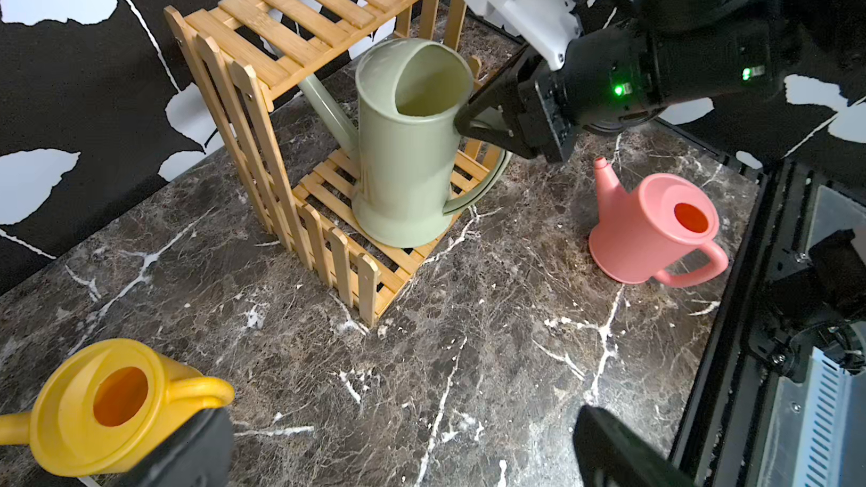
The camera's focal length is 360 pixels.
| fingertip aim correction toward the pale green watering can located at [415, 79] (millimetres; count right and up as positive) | 15, 41 |
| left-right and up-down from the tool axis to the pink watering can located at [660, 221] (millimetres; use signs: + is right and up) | 302, -102 |
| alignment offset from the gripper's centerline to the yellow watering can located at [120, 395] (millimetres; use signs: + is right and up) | -239, -175 |
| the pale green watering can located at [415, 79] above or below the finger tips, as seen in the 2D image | above |
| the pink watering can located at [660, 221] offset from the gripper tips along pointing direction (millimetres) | 307 |
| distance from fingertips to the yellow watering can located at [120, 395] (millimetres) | 330 |
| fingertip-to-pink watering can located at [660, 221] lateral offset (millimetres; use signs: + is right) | 302 |
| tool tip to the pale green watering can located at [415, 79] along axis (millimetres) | 334 |
